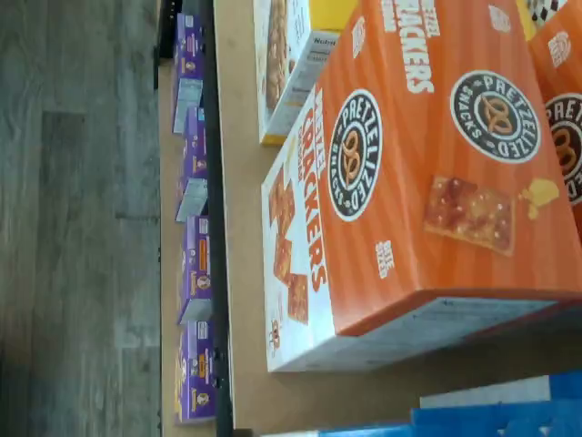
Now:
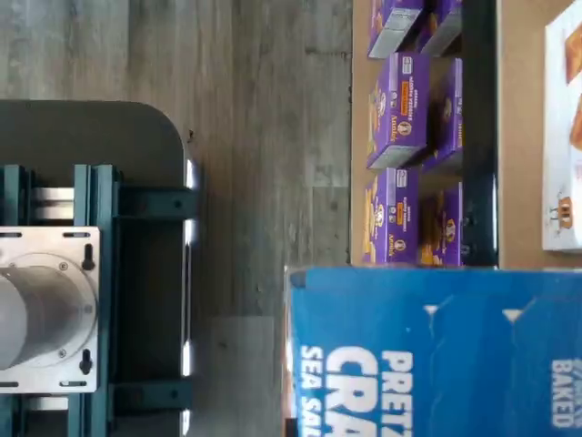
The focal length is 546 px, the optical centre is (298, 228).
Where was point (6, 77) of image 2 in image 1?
out of view
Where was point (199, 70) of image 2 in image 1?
[0, 236]
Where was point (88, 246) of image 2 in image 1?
out of view
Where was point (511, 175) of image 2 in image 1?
[238, 306]
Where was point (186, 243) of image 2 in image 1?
out of view
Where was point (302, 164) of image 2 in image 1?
[111, 325]
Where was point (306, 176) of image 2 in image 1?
[116, 338]
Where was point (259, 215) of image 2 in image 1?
[61, 384]
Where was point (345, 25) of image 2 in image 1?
[155, 194]
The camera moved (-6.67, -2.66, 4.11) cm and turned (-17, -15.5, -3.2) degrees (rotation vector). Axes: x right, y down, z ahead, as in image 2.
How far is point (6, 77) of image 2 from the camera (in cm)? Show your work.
Match in image 1: out of view, so can't triangulate
Estimated depth ~ 104.7 cm
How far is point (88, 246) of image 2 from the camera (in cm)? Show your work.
Match in image 1: out of view, so can't triangulate
Estimated depth ~ 62.4 cm
